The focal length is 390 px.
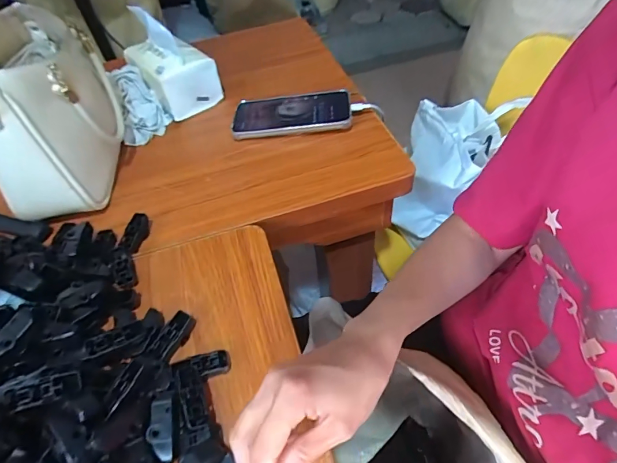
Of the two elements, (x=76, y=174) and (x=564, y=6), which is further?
(x=564, y=6)

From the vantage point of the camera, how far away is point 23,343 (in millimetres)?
314

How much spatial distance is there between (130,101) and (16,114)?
0.648ft

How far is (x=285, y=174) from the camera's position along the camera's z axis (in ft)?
1.62

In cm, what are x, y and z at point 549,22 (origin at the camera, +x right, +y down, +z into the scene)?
(59.9, -51.9, 97.1)

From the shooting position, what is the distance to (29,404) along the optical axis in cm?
28.6

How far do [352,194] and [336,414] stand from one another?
27.4cm

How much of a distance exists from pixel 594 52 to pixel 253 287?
0.33 m

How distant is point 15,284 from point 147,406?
0.17 meters

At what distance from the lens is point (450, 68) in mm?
1634

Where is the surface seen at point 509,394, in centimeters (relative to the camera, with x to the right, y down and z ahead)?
(16.7, 13.5, 32.5)

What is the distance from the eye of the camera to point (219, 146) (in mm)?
538

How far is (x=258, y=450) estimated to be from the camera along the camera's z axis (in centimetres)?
23.5

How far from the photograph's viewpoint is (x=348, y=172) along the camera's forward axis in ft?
1.59

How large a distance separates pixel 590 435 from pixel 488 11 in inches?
41.28

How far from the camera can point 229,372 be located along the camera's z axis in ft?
1.12

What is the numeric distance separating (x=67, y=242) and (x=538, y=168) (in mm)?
442

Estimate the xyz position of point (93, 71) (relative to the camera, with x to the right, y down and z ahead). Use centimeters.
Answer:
(-25.7, -19.1, 46.7)

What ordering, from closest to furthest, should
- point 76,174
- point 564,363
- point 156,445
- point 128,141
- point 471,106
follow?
point 156,445 < point 564,363 < point 76,174 < point 128,141 < point 471,106

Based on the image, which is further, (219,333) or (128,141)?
(128,141)

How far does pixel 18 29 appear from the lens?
0.48m

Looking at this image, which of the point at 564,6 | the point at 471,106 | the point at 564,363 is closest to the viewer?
the point at 564,363

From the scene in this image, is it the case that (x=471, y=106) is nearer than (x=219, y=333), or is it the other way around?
(x=219, y=333)
